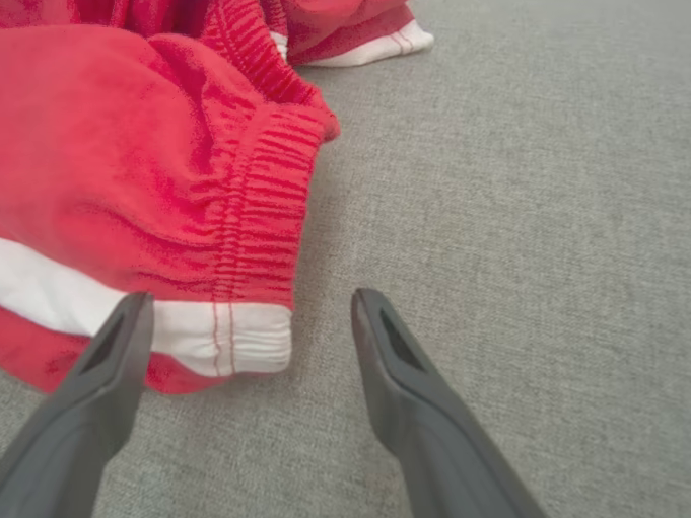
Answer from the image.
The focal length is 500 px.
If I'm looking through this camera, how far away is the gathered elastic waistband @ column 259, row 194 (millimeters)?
110 mm

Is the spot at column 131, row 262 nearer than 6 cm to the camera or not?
No

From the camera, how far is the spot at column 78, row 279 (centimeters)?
12.9 cm

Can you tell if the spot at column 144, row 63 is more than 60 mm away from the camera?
Yes

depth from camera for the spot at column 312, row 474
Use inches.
4.7 in

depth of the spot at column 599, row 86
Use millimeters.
233 mm

